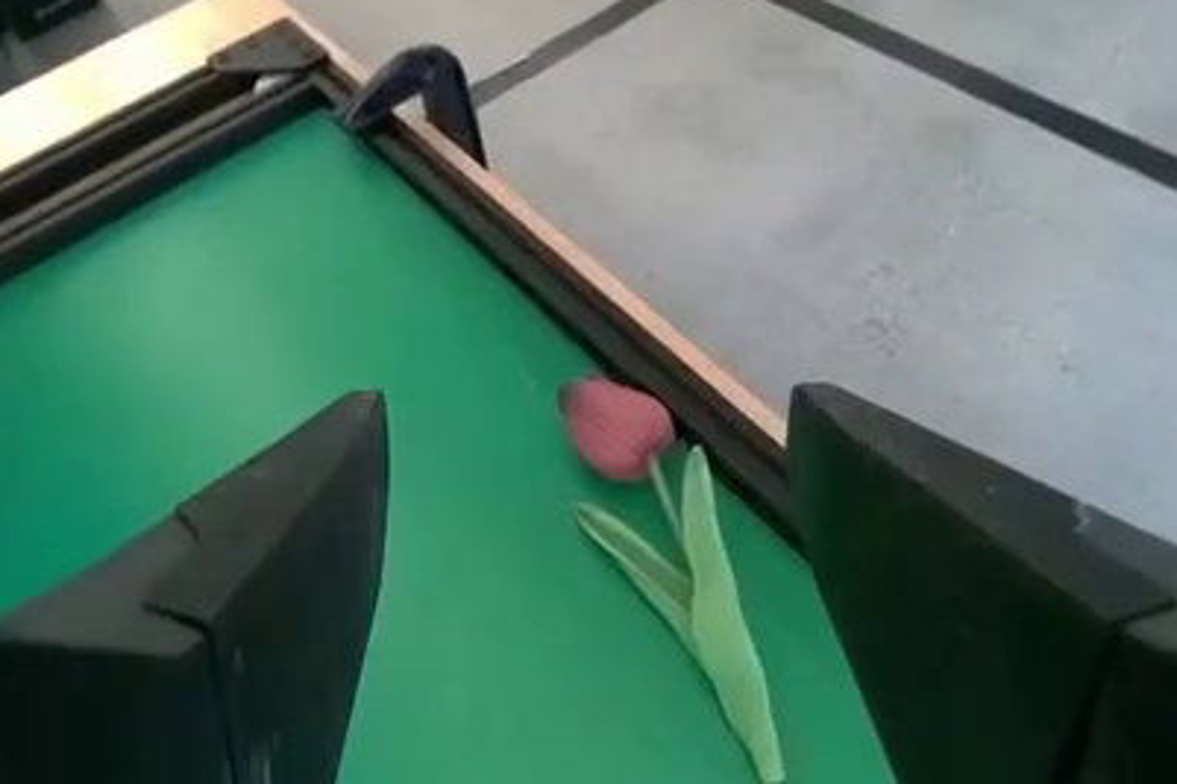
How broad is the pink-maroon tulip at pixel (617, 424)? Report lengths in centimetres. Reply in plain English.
I'd say 3.1 cm.

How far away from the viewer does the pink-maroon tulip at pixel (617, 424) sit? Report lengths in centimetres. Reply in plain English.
Close to 35.7 cm.

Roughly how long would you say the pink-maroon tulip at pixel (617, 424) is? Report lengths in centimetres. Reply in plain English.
Around 4.4 cm, longest side.

